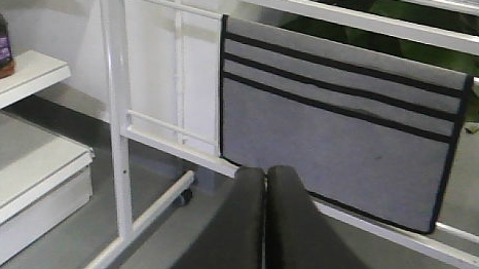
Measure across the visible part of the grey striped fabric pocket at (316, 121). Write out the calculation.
Real size ≈ 38.7 cm
Edge pixels: (220, 98), (453, 155)
Size in the image = √((453 - 220)² + (155 - 98)²) = 240 px
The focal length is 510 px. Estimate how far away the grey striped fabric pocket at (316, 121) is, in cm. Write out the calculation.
Depth = focal length × real size / size in the image = 510 × 38.7 / 240 = 82.2 cm
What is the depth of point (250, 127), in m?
0.876
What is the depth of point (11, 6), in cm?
155.6
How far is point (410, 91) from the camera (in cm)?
71.4
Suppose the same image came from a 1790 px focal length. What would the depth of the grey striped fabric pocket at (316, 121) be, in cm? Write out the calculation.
Depth = focal length × real size / size in the image = 1790 × 38.7 / 240 = 288.6 cm
